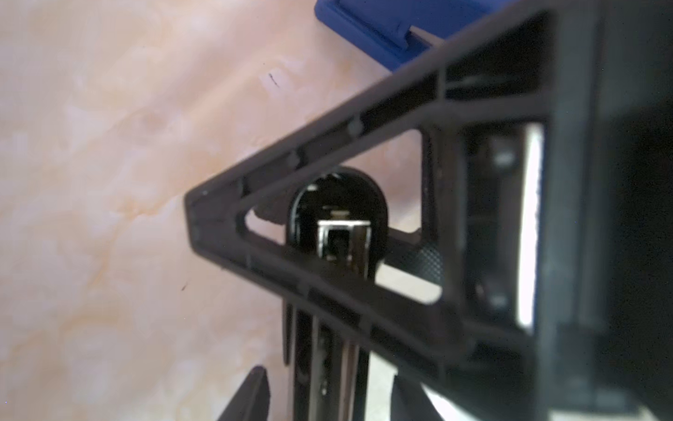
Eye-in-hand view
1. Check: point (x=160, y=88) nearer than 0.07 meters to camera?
no
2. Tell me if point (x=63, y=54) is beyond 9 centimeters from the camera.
yes
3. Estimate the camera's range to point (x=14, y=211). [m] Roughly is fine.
It's 0.13 meters away.
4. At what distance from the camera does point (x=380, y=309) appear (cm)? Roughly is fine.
Its depth is about 6 centimeters.
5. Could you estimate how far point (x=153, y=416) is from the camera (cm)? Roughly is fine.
Approximately 13 centimeters.
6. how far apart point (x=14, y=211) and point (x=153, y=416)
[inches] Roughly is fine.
My estimate is 4 inches.
